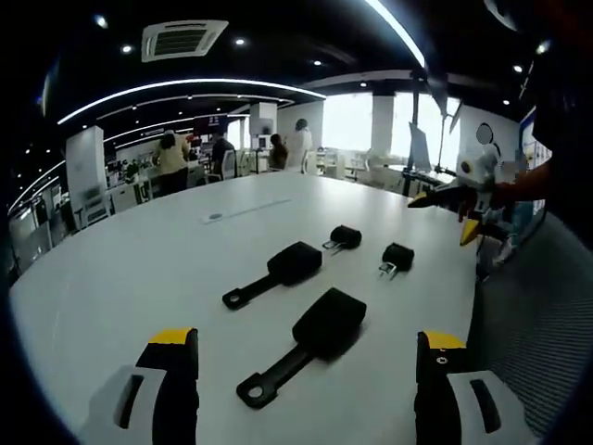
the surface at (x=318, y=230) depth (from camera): 0.45 metres
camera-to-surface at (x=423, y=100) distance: 2.43 metres
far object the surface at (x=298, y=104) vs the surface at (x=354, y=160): the surface at (x=298, y=104)
